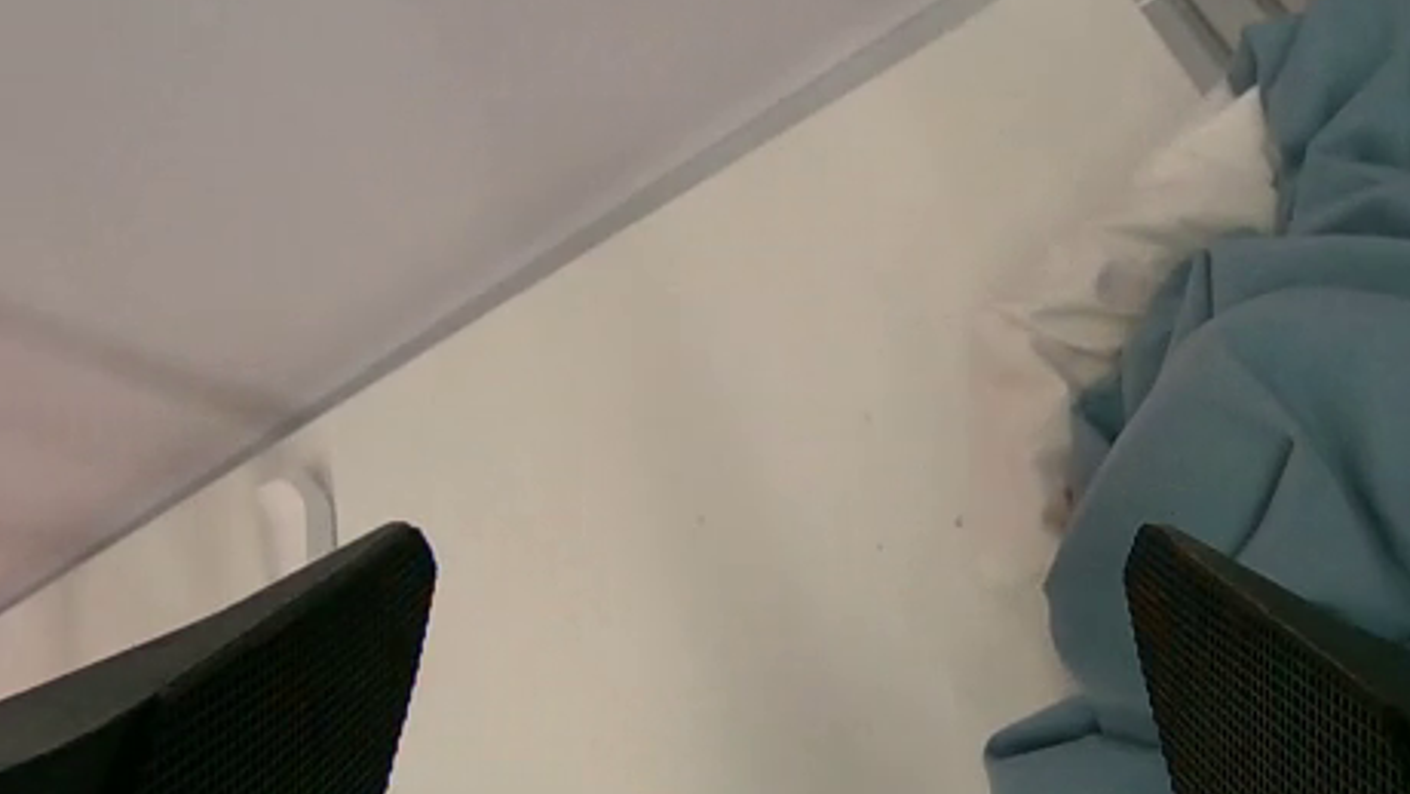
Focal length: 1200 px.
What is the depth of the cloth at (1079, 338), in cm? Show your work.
True size ≈ 16.2 cm
Opposite edges: (978, 495), (1236, 96)
Size in the image = √((1236 - 978)² + (495 - 96)²) = 475 px
Distance from the camera = focal length · true size / size in the image = 1200 · 16.2 / 475 = 40.9 cm
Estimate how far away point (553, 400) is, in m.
0.61
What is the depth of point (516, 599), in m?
0.58
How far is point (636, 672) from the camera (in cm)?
53.9
